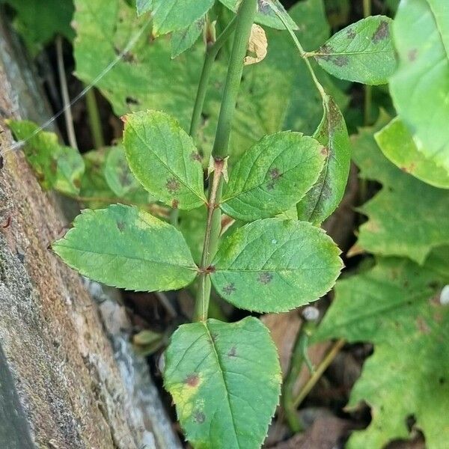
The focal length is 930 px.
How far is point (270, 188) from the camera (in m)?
0.25
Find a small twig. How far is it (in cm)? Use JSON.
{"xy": [65, 94], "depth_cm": 42.1}
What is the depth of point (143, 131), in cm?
24.3
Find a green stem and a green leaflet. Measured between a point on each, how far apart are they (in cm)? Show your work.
Green stem: pixel (206, 75), depth ≈ 27.4 cm
Green leaflet: pixel (128, 249), depth ≈ 24.5 cm
Difference in the image plane ≈ 5.4 cm
Depth difference = 27.4 - 24.5 = 2.9 cm
Distance = √(difference in the image plane² + depth difference²) = √(5.4² + 2.9²) = 6.1 cm
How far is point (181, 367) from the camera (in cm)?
24.3
